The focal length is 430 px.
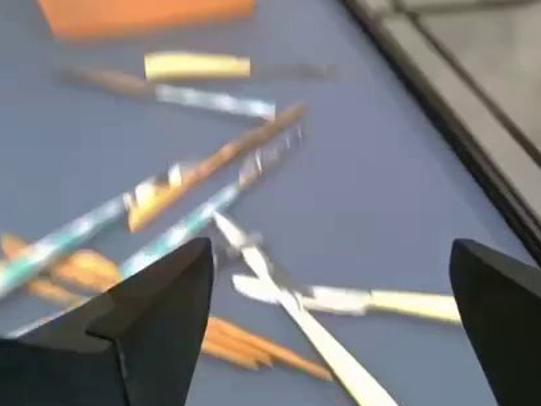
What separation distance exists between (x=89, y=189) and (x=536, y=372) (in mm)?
347

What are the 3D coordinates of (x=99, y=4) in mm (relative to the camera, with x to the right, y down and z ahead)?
(-176, -205, 448)

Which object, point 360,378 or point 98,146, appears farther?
point 98,146

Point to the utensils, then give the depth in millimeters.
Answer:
[324,341], 309 millimeters

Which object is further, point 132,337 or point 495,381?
point 495,381

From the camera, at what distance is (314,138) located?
426 millimetres

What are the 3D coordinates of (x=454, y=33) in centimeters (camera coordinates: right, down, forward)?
(92.6, -85.3, 211.5)

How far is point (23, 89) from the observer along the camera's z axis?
0.41 m

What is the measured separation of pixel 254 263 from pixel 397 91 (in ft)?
0.91

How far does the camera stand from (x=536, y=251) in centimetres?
38.1

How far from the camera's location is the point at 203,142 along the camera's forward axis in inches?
15.92

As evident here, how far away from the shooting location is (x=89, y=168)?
370mm

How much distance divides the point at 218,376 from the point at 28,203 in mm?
199

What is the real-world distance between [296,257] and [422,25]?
2.13m

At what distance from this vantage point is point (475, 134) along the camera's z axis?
1.437 ft

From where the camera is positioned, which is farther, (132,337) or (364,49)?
(364,49)

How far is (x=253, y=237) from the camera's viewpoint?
1.157 feet

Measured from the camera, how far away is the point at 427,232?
380mm
